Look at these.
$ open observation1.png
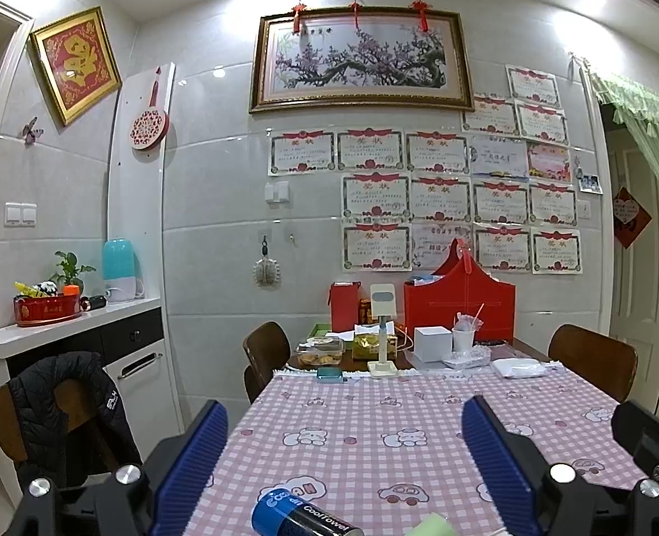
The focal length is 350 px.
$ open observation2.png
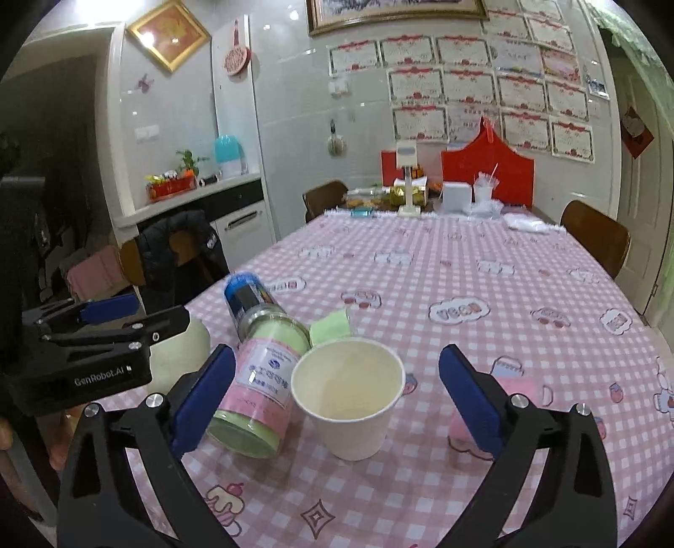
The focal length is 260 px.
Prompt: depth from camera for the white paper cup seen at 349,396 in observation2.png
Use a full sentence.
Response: Relative to the camera, the white paper cup seen at 349,396 in observation2.png sits at a depth of 0.202 m.

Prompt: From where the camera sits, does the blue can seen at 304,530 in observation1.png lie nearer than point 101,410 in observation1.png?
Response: yes

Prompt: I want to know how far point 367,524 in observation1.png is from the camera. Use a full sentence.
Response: The camera is separated from point 367,524 in observation1.png by 0.328 m.

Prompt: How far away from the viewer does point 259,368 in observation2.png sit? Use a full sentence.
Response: The range from the camera to point 259,368 in observation2.png is 0.196 m.

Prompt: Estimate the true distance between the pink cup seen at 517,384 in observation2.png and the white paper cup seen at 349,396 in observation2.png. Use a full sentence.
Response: The real-world distance between the pink cup seen at 517,384 in observation2.png and the white paper cup seen at 349,396 in observation2.png is approximately 0.140 m.

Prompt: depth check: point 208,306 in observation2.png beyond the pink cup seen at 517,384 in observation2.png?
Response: yes

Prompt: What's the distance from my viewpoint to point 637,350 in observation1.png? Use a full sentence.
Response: Along the camera's viewing axis, point 637,350 in observation1.png is 1.590 m out.

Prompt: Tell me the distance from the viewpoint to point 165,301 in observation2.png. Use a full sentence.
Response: From the lens, point 165,301 in observation2.png is about 0.858 m away.

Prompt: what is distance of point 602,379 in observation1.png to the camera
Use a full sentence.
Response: The z-distance from the camera to point 602,379 in observation1.png is 0.718 m.

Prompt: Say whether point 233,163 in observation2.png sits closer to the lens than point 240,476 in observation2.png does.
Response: no

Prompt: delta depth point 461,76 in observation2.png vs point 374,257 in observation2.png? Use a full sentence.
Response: Behind point 374,257 in observation2.png, at a greater camera distance, sits point 461,76 in observation2.png, by 0.321 m.

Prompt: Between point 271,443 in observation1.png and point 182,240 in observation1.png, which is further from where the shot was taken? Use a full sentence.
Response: Measured from the camera, the farther of point 182,240 in observation1.png and point 271,443 in observation1.png is point 182,240 in observation1.png.

